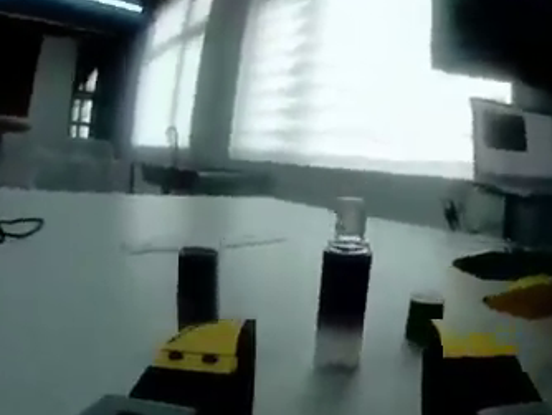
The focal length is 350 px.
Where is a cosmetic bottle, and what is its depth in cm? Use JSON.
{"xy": [342, 306], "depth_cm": 20.7}
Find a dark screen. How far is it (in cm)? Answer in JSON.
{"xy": [518, 35], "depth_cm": 86.6}
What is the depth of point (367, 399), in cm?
18.1
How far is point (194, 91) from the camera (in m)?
2.822
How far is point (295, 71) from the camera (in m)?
2.008
